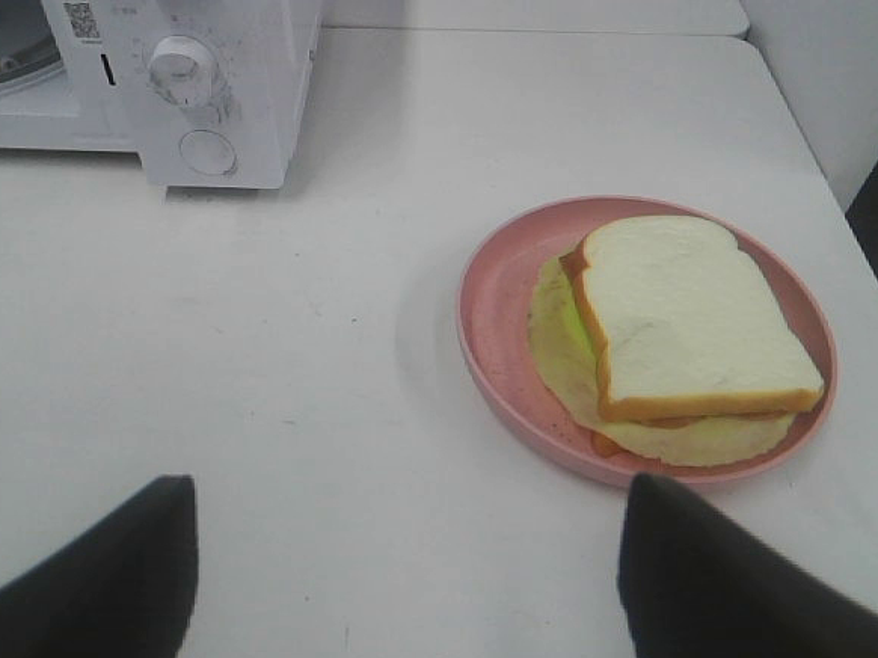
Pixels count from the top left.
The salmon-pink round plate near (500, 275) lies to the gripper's right.
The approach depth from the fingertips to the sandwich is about 10.1 inches.
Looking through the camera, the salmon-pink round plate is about 18.6 inches away.
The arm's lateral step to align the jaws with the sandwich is 5.3 inches right.
